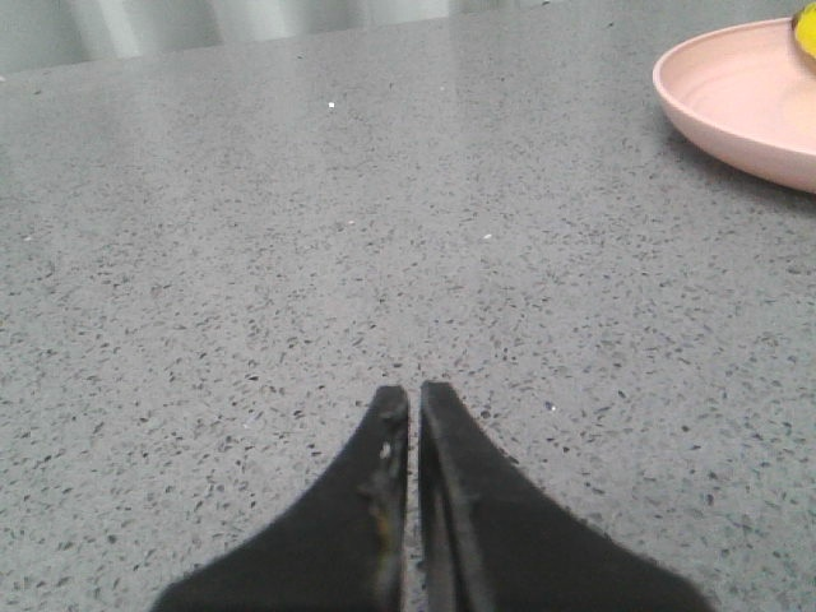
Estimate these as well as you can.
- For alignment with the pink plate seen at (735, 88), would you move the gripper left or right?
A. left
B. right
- B
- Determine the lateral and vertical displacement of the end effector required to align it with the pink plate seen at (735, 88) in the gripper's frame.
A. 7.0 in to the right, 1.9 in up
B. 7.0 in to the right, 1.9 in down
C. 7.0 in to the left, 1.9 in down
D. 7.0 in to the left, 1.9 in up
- A
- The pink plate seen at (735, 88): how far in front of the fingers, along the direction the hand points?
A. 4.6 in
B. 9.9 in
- B
